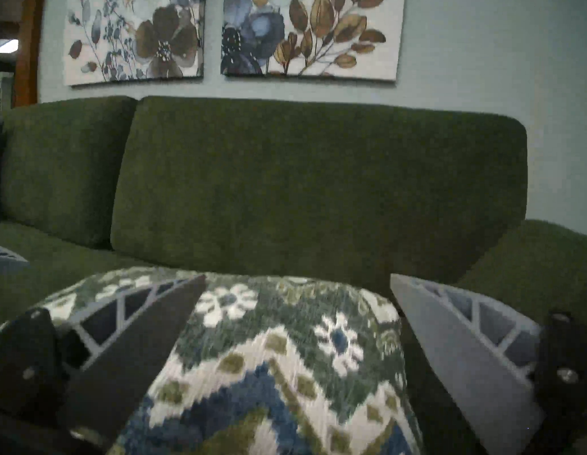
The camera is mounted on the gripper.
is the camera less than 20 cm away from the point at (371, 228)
no
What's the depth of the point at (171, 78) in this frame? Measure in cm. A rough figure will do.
Along the camera's viewing axis, the point at (171, 78) is 99 cm out.
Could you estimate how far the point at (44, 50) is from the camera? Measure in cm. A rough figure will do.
From where the picture was taken, the point at (44, 50) is about 113 cm away.
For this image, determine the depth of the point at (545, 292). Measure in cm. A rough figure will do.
The distance between the lens and the point at (545, 292) is 27 cm.
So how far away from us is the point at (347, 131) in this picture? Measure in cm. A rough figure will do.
The point at (347, 131) lies at roughly 57 cm from the camera.
